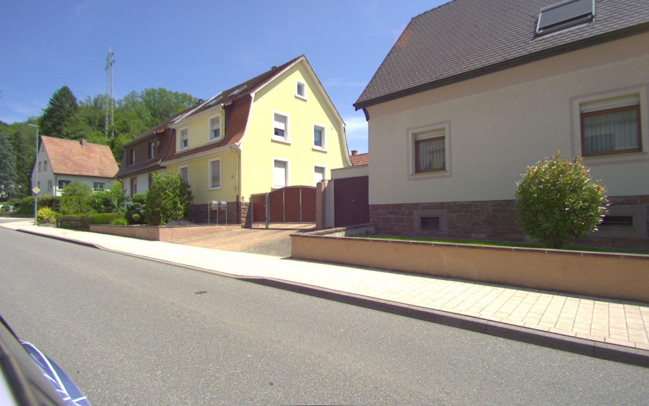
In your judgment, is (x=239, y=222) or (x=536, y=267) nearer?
(x=536, y=267)

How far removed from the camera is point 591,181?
600 cm

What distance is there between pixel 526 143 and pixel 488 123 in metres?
1.10

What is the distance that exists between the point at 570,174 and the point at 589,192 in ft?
1.35

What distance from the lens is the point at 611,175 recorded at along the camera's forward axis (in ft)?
24.8

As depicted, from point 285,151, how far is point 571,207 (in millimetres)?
15253

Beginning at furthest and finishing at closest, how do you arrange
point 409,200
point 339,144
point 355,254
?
1. point 339,144
2. point 409,200
3. point 355,254

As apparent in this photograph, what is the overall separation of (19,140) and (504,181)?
84.9 m

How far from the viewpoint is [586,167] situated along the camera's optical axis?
6.05 metres

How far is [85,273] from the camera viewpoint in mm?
7842

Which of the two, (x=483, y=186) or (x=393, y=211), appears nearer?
(x=483, y=186)

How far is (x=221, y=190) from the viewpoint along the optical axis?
60.0ft

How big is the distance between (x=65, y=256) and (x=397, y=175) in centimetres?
1099

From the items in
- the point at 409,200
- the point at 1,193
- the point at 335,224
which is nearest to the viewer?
the point at 409,200

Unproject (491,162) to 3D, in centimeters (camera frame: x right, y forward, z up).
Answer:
(471, 923, 103)

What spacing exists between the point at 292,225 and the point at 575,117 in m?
10.7

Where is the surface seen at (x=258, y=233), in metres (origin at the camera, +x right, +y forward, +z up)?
(-2.71, 15.07, -1.37)

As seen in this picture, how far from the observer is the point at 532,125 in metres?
8.60

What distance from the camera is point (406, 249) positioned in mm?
6808

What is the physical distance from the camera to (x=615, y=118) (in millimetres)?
7957

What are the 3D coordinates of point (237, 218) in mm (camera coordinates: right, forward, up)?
(-4163, 17064, -807)

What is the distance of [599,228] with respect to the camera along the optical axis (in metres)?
6.05

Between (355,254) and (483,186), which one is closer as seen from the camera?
(355,254)
